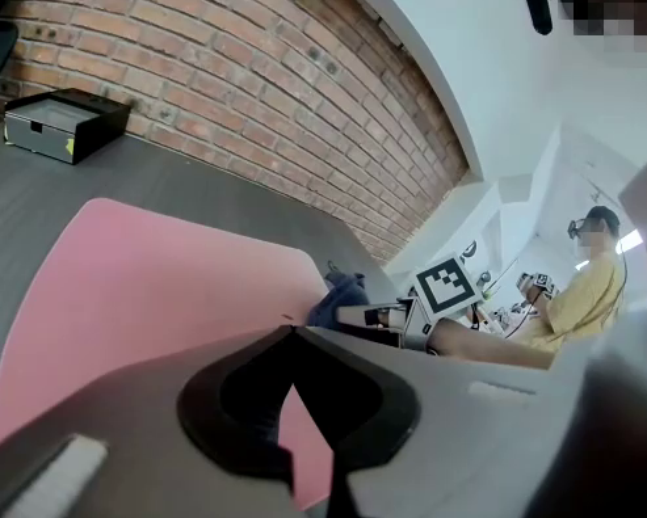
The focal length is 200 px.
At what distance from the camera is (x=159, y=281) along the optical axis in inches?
7.29

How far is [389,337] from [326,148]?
59.7 cm

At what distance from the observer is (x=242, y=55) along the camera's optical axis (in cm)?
31.5

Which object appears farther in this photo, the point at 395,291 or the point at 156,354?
the point at 395,291

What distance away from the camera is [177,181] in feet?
1.092

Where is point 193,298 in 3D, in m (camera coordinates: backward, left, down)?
(-0.206, 0.153, 0.051)

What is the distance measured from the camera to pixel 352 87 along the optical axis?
491 millimetres

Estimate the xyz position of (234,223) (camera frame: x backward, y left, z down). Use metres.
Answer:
(-0.366, 0.179, -0.070)

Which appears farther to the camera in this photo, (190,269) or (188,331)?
(190,269)

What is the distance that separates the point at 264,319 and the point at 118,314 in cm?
17.3

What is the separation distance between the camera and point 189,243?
25.4cm

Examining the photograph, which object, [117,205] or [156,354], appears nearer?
[156,354]

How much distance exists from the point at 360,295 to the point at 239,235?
240 mm

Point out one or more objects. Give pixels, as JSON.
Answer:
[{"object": "black box", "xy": [66, 122]}]

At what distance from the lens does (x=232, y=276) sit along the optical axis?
0.272m

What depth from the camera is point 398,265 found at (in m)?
1.314

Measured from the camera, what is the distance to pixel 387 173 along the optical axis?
31.79 inches

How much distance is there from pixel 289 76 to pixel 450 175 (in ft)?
3.370
